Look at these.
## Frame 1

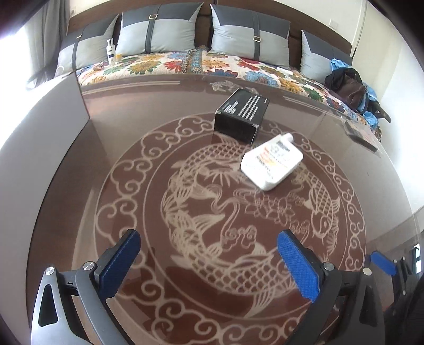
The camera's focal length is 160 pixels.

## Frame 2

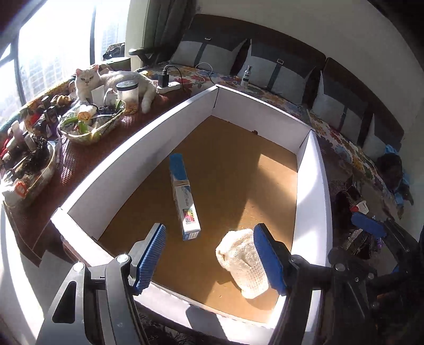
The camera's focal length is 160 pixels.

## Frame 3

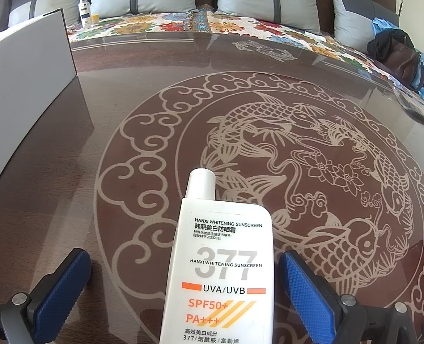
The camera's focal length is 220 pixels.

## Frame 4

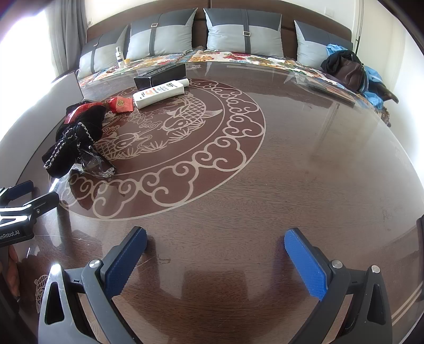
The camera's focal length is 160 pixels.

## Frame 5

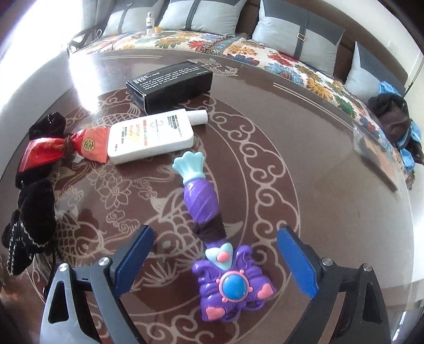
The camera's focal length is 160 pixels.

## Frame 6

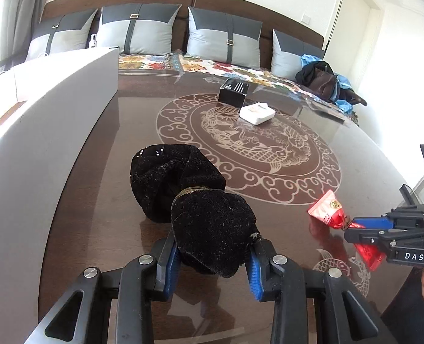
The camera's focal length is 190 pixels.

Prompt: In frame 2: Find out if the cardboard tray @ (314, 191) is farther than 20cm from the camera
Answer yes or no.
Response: yes

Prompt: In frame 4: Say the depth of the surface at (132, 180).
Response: 14.3cm

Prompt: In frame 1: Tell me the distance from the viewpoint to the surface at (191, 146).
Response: 20.0cm

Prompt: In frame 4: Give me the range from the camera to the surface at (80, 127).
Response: 12.8cm

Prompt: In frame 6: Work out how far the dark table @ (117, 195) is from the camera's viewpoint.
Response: 17.1cm

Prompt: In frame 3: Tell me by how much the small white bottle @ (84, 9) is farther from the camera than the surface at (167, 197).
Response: 50.9cm

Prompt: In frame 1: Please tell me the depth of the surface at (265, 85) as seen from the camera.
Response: 36.3cm

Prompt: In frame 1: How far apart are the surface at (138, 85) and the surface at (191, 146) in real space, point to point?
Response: 24.3cm

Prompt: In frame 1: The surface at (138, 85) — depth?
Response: 29.8cm

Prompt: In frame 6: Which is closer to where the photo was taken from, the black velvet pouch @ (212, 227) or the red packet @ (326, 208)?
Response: the black velvet pouch

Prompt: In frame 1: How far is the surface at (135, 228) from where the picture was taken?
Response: 13.7cm

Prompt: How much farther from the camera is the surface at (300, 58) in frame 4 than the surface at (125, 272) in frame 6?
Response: 77.3cm

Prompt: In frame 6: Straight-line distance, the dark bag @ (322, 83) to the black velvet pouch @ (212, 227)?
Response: 149.2cm

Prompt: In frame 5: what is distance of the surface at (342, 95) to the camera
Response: 54.9cm

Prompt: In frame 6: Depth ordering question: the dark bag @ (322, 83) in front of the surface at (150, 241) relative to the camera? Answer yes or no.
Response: no

